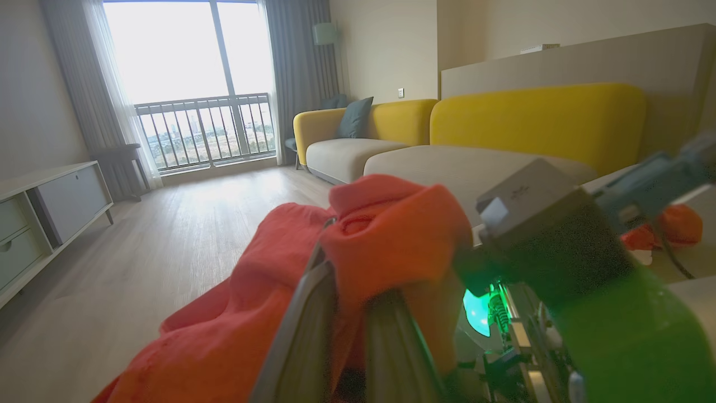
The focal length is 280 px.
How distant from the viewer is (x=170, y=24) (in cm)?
313.6

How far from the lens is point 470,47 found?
2.355 m

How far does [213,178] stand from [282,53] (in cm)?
183.5

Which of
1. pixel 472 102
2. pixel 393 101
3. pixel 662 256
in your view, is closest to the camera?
pixel 662 256

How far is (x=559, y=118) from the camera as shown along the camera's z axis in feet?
4.174

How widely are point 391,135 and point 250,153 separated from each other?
7.433 ft

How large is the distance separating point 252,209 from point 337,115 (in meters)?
1.455

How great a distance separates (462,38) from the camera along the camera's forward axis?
240.2cm

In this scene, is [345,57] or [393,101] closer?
[393,101]

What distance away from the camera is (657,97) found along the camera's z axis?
45.43 inches

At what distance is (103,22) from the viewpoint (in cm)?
267.3

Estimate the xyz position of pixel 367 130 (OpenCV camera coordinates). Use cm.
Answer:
(11.5, -63.7, 274.7)

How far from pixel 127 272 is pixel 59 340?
0.473 metres

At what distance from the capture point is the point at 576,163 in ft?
3.667

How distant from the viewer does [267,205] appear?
2.190 metres

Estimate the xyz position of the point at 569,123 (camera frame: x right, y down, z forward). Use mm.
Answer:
(989, -328, 1237)

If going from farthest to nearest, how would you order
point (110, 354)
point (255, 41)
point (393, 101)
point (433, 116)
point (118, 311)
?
point (255, 41) > point (393, 101) > point (433, 116) > point (118, 311) > point (110, 354)

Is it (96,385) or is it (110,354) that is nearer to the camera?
(96,385)

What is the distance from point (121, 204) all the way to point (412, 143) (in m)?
2.921

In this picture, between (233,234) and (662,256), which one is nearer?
(662,256)

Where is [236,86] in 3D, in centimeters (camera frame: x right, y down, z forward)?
(-157.8, -142.7, 360.2)

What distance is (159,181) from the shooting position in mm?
3170

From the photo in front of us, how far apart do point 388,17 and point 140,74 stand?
2842 millimetres
